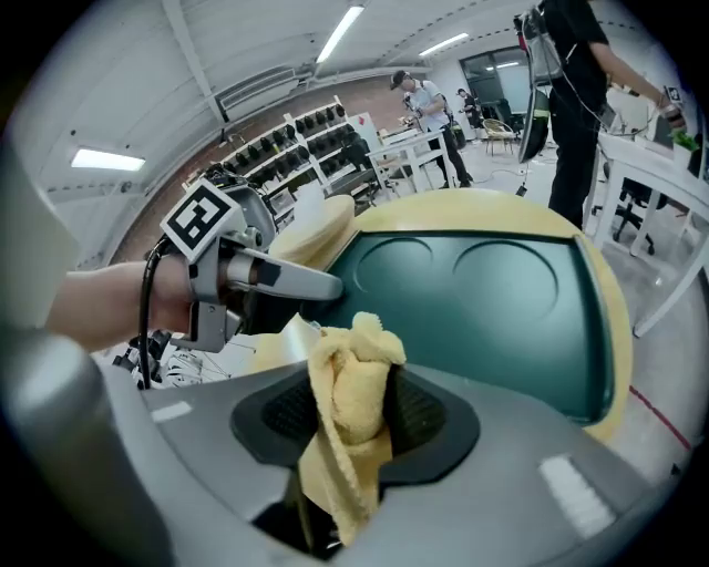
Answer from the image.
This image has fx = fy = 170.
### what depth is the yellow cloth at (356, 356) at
The camera is 0.08 metres from the yellow cloth at (356, 356).

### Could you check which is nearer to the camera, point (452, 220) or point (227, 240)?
Going with point (227, 240).

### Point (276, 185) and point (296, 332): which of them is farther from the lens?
Point (276, 185) is farther.

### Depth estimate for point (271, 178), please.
It's about 2.49 metres away.

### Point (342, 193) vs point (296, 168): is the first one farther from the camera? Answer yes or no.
no

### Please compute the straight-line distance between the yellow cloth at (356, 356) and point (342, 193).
Roughly 1.59 metres.

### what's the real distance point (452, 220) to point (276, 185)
roughly 3.21 metres

